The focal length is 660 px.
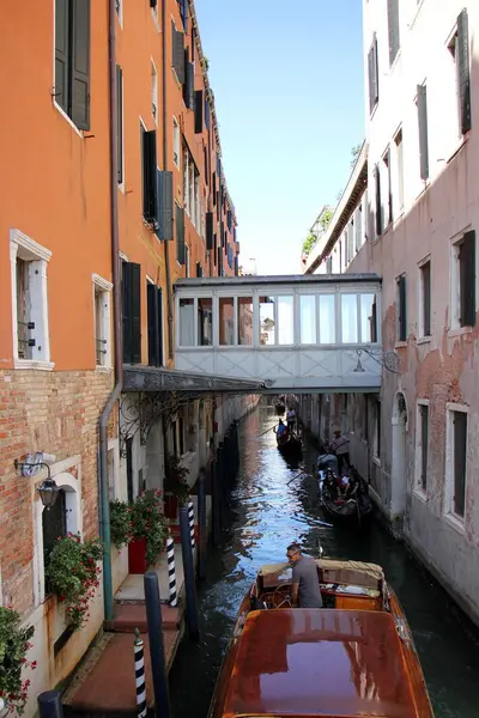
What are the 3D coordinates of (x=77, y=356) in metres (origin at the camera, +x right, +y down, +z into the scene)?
(-1.80, -0.03, 7.37)

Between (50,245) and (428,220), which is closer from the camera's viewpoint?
(50,245)

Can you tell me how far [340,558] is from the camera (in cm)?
1278

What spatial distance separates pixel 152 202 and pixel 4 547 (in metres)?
7.91

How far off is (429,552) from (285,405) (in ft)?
144

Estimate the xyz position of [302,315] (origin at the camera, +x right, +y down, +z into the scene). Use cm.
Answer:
(151, -105, 1593)

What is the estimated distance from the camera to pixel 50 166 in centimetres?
643

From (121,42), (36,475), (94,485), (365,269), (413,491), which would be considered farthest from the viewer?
(365,269)

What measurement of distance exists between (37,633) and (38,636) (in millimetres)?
46

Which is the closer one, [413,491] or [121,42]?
[121,42]

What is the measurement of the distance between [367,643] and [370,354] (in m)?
11.1

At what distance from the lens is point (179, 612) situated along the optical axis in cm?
852

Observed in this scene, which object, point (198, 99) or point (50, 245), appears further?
point (198, 99)

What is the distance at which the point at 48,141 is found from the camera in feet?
20.8

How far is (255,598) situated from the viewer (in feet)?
24.1

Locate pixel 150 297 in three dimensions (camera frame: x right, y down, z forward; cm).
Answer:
(-167, -116, 1246)

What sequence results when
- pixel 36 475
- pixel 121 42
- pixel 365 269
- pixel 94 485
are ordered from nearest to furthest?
pixel 36 475 < pixel 94 485 < pixel 121 42 < pixel 365 269

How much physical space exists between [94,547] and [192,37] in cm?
1648

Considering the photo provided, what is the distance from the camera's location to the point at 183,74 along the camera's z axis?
54.5 feet

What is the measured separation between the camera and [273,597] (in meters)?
7.78

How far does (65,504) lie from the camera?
720 centimetres

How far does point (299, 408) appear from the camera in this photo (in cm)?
4306

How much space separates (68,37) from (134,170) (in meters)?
4.12
